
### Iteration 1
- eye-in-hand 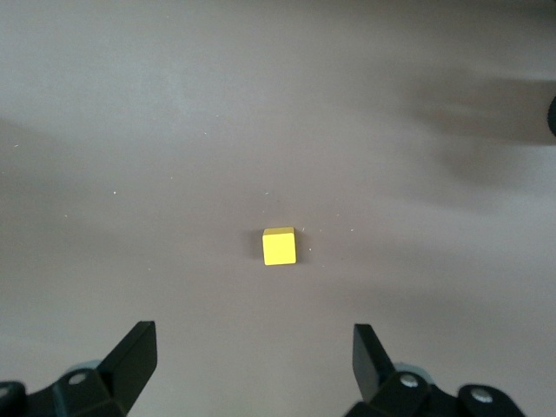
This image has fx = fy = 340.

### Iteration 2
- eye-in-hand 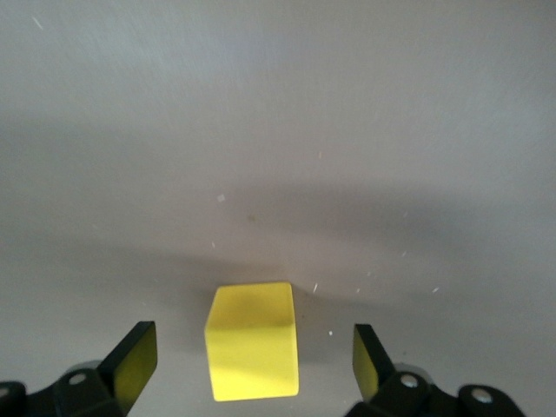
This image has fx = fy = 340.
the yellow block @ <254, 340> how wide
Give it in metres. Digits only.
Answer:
0.049
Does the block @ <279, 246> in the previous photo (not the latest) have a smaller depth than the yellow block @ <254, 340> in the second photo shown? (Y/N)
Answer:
N
